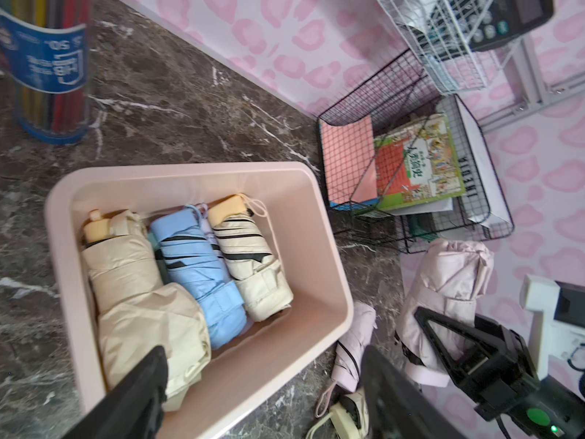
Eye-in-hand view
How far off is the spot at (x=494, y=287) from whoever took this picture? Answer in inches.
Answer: 27.4in
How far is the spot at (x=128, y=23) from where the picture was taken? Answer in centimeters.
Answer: 36.3cm
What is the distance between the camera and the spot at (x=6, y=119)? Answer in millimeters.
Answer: 239mm
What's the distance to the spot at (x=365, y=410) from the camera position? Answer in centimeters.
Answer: 45.4cm
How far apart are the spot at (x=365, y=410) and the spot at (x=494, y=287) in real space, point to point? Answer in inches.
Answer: 18.9in
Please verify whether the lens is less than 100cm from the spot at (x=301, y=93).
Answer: yes
